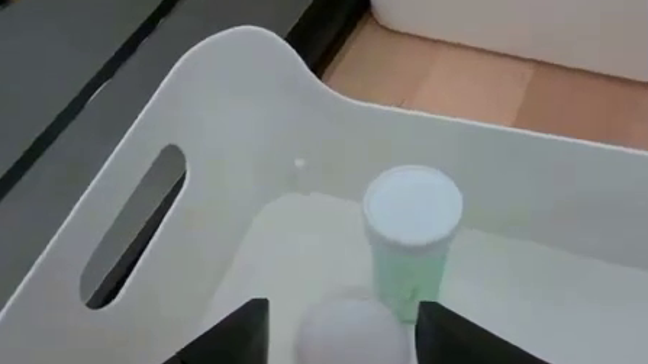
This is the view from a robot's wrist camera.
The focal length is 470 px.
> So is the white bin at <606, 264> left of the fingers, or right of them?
Right
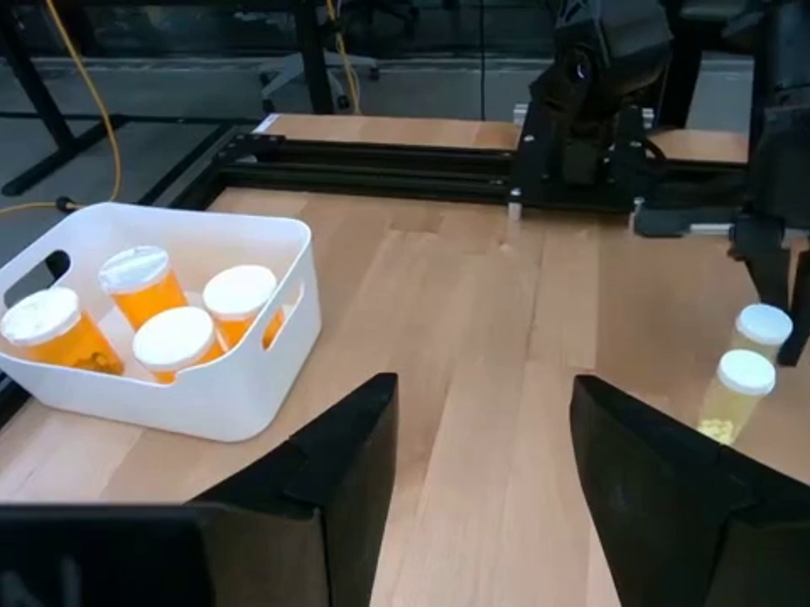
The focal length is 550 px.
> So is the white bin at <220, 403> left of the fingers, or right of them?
Left
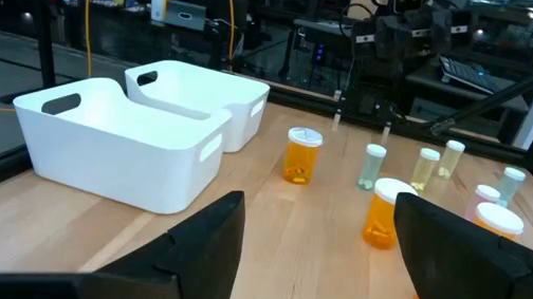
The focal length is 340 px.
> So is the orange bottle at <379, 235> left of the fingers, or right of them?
Right
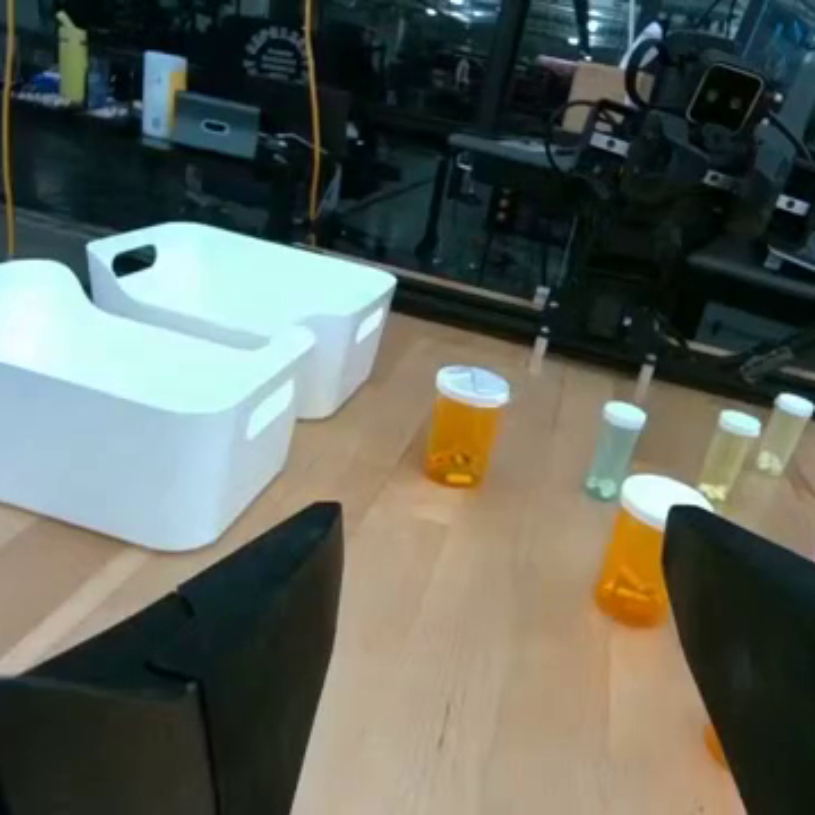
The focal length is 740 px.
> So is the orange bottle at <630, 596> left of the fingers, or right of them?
Right
